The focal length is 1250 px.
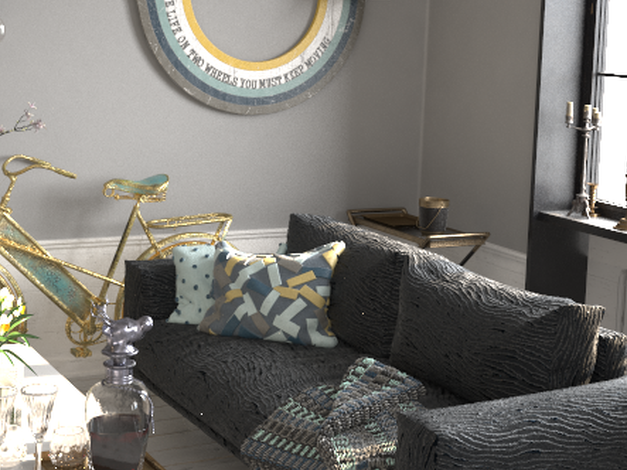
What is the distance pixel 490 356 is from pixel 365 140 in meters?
2.45

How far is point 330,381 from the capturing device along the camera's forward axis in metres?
4.12

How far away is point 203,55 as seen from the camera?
5.52 meters

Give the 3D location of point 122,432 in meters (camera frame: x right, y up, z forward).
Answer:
(-0.42, -0.43, 2.84)

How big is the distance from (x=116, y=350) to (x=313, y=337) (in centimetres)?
173

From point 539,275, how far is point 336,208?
1105 millimetres

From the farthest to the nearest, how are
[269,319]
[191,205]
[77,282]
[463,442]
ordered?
[191,205], [77,282], [269,319], [463,442]

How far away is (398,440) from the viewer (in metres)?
3.24

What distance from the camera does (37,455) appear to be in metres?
2.88

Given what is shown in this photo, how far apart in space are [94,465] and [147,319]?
0.34 meters

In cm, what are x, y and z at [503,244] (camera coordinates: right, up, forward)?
(85, -4, 558)

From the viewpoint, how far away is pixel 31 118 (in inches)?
207

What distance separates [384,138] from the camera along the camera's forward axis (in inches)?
238

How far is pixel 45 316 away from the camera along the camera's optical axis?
17.9 feet

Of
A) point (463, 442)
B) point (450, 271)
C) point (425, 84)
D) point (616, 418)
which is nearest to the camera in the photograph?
point (463, 442)

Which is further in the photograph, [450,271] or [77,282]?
[77,282]

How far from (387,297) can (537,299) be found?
2.51ft

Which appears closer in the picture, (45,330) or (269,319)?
(269,319)

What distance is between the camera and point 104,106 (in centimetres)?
540

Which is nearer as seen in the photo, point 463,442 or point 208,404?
point 463,442

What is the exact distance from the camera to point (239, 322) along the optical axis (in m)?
4.59

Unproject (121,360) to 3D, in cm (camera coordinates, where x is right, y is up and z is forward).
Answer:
(-43, -28, 287)

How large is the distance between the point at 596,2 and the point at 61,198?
2415 millimetres
